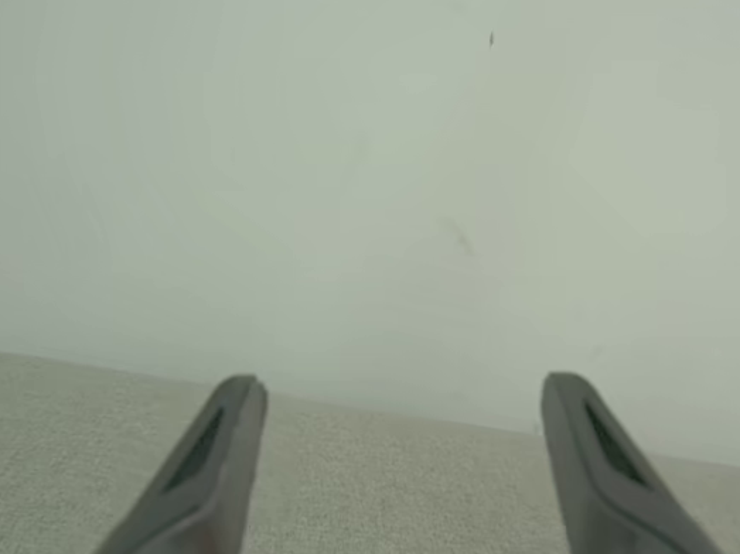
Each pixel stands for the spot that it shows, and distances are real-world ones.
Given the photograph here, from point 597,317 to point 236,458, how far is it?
623 mm

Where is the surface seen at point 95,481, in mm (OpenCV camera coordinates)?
(-128, 95, 314)

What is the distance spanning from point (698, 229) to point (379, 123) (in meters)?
0.314

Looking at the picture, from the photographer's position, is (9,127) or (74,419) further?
(9,127)

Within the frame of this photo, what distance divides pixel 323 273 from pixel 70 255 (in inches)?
8.74

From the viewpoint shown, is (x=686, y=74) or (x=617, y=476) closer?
(x=617, y=476)

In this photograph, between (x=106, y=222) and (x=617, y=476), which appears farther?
(x=106, y=222)

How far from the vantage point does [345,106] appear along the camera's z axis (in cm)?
59.1

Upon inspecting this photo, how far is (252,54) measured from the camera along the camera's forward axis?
0.574 metres

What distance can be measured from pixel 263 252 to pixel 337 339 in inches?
4.24

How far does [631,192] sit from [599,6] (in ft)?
0.529

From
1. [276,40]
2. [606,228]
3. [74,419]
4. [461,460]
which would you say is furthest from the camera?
[606,228]

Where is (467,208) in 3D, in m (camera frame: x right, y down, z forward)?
(0.087, -0.061, 0.623)

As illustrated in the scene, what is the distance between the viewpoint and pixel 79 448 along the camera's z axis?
1.105 ft

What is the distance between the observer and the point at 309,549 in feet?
0.970

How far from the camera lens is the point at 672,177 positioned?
0.627m

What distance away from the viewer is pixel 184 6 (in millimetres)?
560

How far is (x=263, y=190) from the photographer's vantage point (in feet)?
1.988

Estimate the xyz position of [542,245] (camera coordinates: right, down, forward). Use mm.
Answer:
(159, -29, 638)

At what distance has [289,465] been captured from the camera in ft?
1.181

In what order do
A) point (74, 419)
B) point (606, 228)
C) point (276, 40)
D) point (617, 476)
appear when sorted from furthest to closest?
point (606, 228) > point (276, 40) > point (74, 419) > point (617, 476)

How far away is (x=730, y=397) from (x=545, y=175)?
32.0 cm

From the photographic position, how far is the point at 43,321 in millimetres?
628
